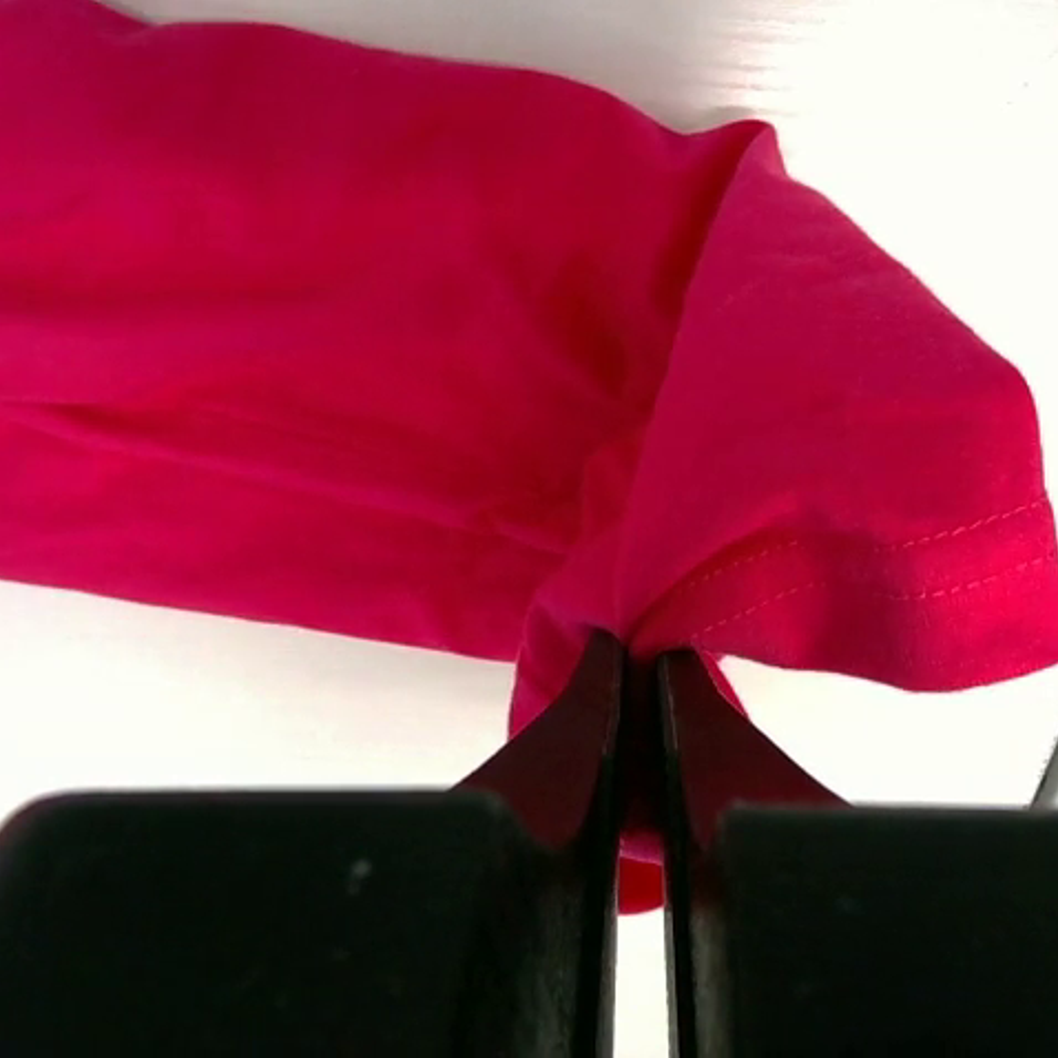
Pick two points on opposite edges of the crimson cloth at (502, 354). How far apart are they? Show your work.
Physical size ≈ 16.8 cm
Opposite edges: (451, 648), (551, 79)
Apparent size = √((551 - 451)² + (648 - 79)²) = 578 px
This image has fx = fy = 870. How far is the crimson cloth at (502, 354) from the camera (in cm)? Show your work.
Distance = focal length × physical size / apparent size = 870 × 16.8 / 578 = 25.3 cm
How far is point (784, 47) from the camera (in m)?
0.205
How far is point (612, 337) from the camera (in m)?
0.232
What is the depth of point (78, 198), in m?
0.215
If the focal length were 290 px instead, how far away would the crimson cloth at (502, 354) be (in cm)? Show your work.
Distance = focal length × physical size / apparent size = 290 × 16.8 / 578 = 8.4 cm
